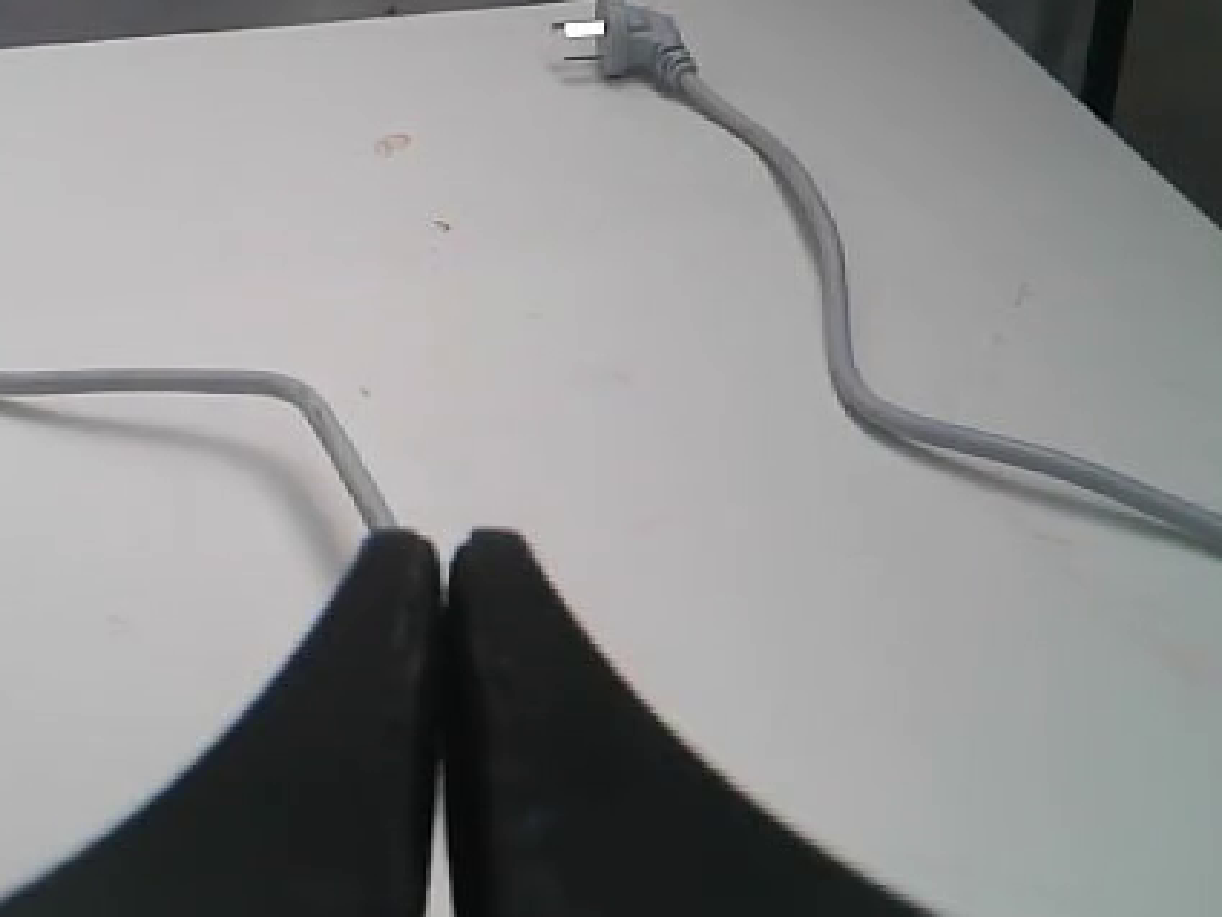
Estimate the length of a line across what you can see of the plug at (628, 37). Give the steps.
Actual span ≈ 3.3 cm
Edge pixels: (610, 80), (643, 6)
Span in pixels = √((643 − 610)² + (80 − 6)²) = 81 px
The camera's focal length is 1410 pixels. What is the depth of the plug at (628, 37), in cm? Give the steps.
Distance = focal length × actual span / span in pixels = 1410 × 3.3 / 81 = 57.4 cm
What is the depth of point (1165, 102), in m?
2.181
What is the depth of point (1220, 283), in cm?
46.4
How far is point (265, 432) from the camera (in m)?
0.424
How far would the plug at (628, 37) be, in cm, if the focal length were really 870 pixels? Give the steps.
Distance = focal length × actual span / span in pixels = 870 × 3.3 / 81 = 35.4 cm
